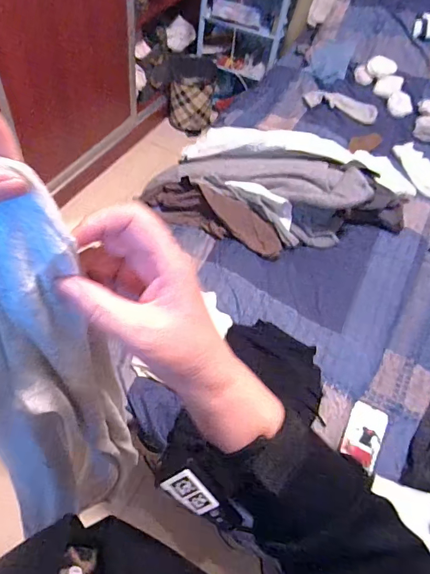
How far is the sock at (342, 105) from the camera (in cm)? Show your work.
Opposite edges: (303, 94), (377, 116)
Physical size ≈ 26.5 cm
Size in pixels = sqrt((377 - 303)^2 + (116 - 94)^2) = 77 px
Focal length ≈ 420 px
Depth = focal length * physical size / size in pixels = 420 * 26.5 / 77 = 144.5 cm
